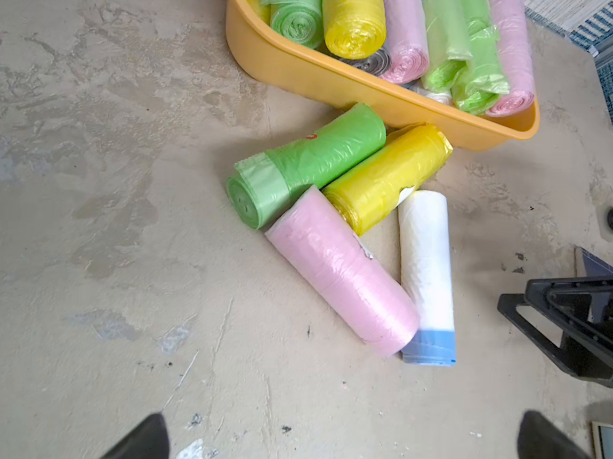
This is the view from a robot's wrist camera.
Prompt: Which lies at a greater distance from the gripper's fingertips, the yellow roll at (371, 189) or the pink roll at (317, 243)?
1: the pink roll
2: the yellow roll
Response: 2

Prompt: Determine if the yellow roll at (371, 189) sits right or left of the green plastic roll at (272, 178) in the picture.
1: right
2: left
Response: 1

